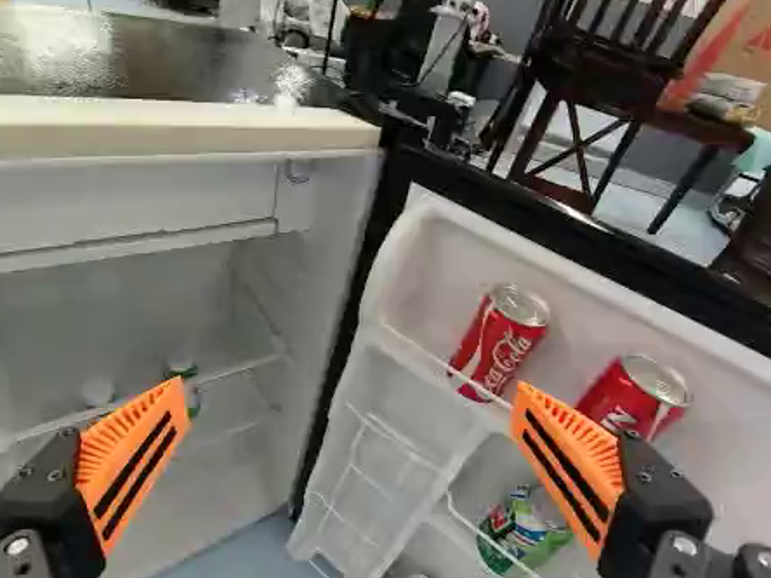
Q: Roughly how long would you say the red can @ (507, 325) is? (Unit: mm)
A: approx. 92 mm
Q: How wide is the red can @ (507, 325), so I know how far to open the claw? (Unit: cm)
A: approx. 5.2 cm
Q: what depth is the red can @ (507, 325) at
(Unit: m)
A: approx. 0.337 m
